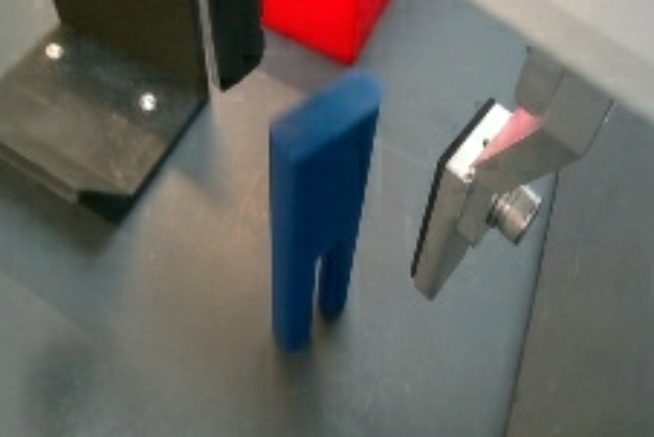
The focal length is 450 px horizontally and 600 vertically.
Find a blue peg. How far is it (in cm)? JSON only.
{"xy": [322, 151], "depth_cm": 13.9}
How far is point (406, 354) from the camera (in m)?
0.216
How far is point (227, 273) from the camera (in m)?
0.233
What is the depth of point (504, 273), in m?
0.239
